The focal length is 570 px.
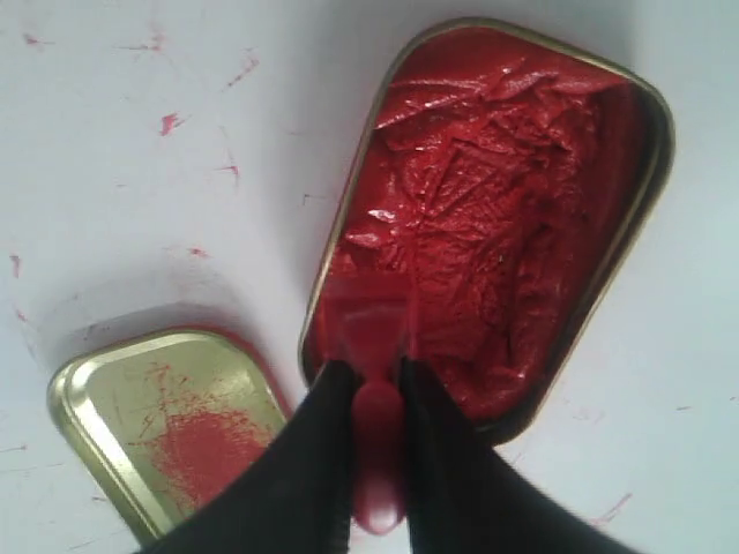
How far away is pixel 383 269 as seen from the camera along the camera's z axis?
14.2 cm

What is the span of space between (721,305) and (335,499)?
5.86 inches

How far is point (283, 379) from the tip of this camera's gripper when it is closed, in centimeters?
10.1

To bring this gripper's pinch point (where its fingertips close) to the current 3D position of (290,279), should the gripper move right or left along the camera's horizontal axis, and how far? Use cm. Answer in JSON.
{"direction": "left", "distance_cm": 2.9}

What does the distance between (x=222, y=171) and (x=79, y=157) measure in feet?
0.153

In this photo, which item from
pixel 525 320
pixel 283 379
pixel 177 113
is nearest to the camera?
pixel 525 320

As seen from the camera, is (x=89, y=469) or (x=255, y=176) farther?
(x=89, y=469)

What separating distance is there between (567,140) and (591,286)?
3.6cm

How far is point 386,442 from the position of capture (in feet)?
0.323

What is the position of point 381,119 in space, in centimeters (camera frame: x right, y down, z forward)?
(0.3, -2.9, 12.4)

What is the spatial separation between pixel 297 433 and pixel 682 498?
20.6cm

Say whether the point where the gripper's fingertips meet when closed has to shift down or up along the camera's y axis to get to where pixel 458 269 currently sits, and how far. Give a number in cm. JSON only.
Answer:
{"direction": "up", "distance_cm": 2.7}

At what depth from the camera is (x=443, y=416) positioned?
3.60 inches

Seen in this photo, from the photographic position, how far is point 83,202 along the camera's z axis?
19.2cm

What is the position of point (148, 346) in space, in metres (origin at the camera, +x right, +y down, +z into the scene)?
(-0.081, 0.035, 0.211)

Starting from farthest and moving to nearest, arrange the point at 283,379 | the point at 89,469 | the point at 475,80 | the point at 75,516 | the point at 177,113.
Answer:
the point at 75,516 → the point at 89,469 → the point at 283,379 → the point at 177,113 → the point at 475,80

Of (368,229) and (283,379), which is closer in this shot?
(368,229)

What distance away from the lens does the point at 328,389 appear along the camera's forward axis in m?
0.100

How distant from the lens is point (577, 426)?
216mm

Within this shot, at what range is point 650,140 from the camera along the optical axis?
0.402 ft

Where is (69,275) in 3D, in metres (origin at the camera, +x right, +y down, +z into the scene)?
(-0.106, 0.008, 0.203)

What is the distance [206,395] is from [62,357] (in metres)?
0.056

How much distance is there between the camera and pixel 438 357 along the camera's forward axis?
0.504 ft

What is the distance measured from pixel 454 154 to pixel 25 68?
0.137 metres

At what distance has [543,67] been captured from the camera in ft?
0.387

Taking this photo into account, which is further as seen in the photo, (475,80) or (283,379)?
(283,379)

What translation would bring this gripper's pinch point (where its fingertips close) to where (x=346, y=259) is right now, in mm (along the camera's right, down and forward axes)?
(-7, -30, 19)
